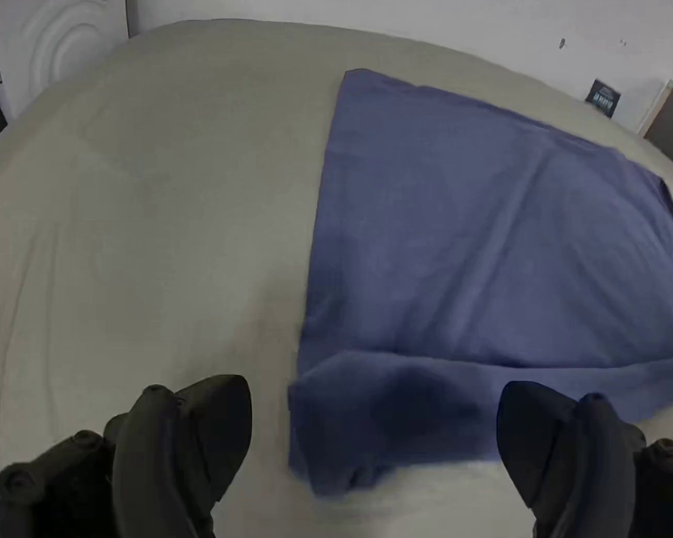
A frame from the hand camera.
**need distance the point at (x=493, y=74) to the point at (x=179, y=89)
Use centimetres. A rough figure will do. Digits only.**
75

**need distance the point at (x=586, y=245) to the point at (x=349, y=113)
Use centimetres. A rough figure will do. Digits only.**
29

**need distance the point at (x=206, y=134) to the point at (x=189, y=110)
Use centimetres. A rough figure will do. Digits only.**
8

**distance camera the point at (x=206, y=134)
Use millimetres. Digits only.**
263

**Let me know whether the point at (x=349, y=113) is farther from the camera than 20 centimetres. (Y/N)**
Y

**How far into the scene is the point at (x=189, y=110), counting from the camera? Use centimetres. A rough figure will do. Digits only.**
29

